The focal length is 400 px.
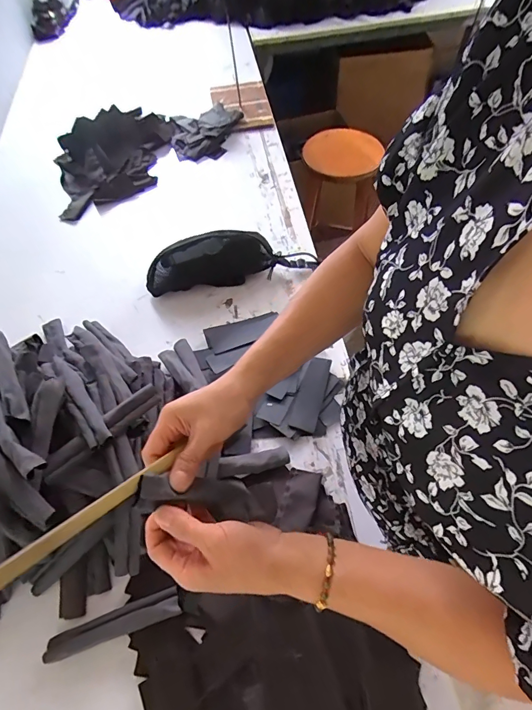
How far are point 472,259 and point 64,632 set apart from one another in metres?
0.674

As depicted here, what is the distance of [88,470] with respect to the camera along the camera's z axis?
0.558 metres

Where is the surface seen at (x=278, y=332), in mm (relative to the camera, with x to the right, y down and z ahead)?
(14, -24, 428)

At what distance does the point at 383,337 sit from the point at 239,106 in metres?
1.246

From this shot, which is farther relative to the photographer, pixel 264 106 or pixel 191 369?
pixel 264 106

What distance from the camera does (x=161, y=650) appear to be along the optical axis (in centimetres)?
52.8

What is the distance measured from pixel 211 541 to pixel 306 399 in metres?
0.409

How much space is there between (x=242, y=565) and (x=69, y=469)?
1.108 ft

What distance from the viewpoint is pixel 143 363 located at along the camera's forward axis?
737 millimetres

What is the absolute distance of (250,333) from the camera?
798 mm

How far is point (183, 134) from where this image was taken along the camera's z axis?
3.953 ft

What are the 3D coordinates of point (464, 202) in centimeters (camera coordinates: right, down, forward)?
(12.6, -9.7, 25.2)

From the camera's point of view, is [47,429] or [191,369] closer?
[47,429]

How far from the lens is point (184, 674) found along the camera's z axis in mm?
514

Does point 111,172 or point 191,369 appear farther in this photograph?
point 111,172

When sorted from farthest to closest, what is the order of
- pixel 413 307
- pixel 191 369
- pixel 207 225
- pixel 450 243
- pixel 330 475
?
pixel 207 225, pixel 191 369, pixel 330 475, pixel 413 307, pixel 450 243

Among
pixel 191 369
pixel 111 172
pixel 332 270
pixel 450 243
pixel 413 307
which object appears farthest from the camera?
pixel 111 172

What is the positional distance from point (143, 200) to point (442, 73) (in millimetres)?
1524

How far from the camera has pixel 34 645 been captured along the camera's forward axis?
542mm

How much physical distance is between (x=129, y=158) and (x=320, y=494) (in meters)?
1.043

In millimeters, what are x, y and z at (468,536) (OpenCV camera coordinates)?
(132, 118, 259)

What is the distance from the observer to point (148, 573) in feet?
1.923

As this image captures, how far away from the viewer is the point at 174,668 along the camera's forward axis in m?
0.519
